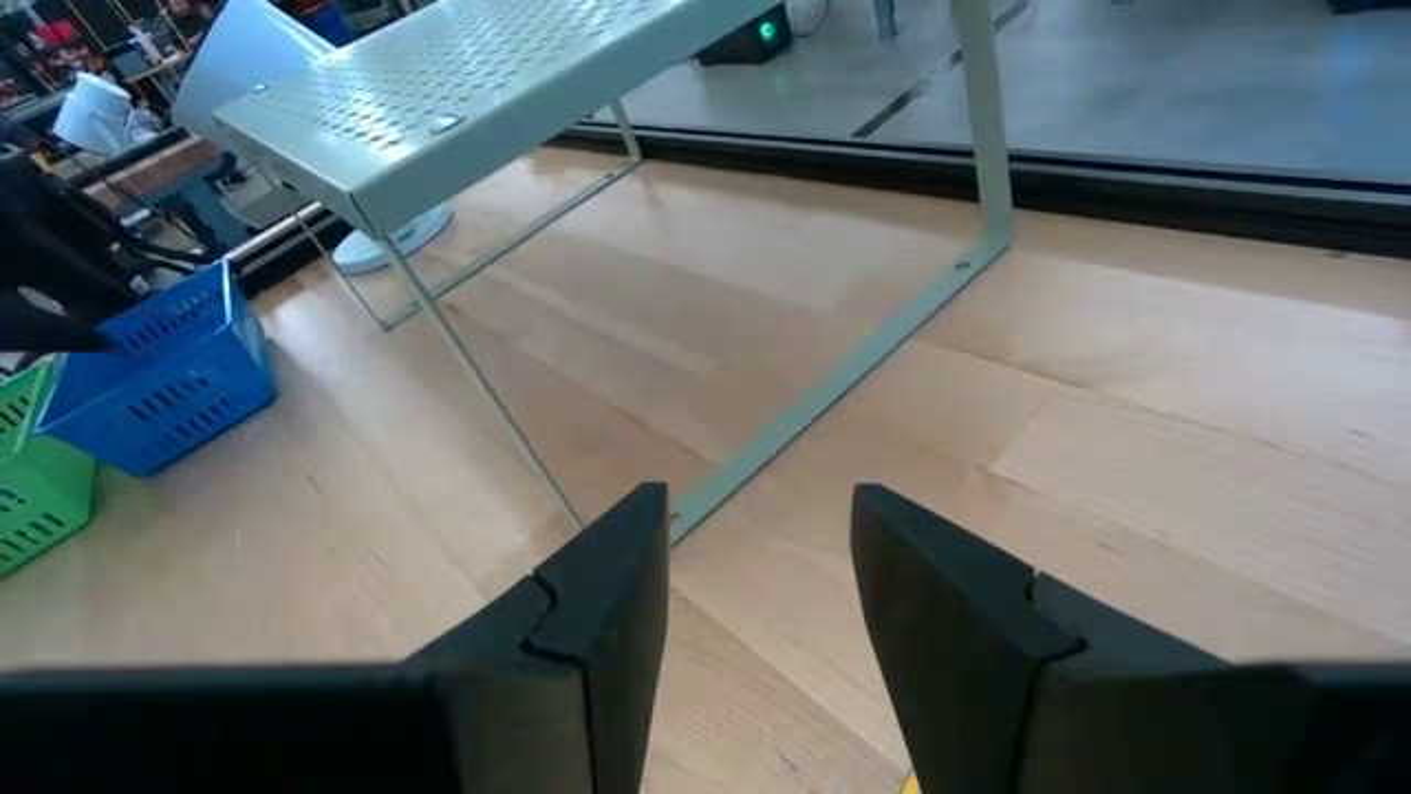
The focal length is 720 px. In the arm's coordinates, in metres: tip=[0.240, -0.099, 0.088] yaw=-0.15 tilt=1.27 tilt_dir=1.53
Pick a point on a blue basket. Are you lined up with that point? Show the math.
Blue basket: pixel (148, 398)
Spot straight below the gripper: below the image
Offset right in the image: about -0.366 m
Offset up in the image: about 0.241 m
Image right, in the arm's axes = (cos(yaw), sin(yaw)) = (cos(-0.15), sin(-0.15)) = (0.989, -0.149)
Image up, in the arm's axes = (-sin(yaw), cos(yaw)) = (0.149, 0.989)
Move = offset right * image right + offset up * image up = -0.366 * (0.989, -0.149) + 0.241 * (0.149, 0.989) = (-0.326, 0.293) m
Goal = tip + move = (0.240, -0.099) + (-0.326, 0.293) = (-0.086, 0.194) m
Distance to move = sqrt((-0.326)^2 + 0.293^2) = 0.438 m
Lined up (within 0.02 m)? 0.438 >= 0.02, so no
